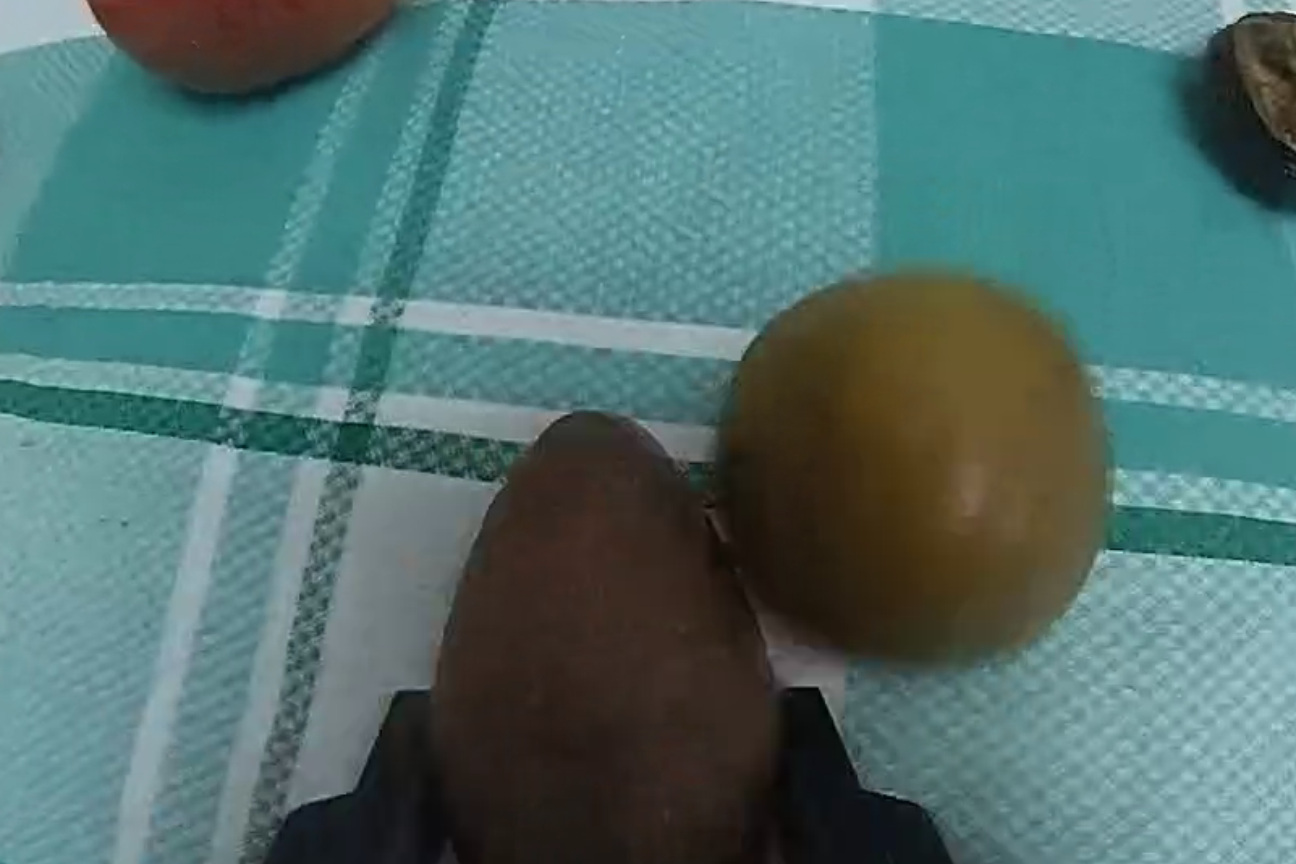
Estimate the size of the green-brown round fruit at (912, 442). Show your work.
Physical size: about 4.3 cm
Opposite edges: (912, 267), (912, 667)
Size in pixels = 667 - 267 = 400 px
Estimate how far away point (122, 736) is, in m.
0.138
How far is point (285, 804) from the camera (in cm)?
13.1
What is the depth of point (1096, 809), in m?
0.114
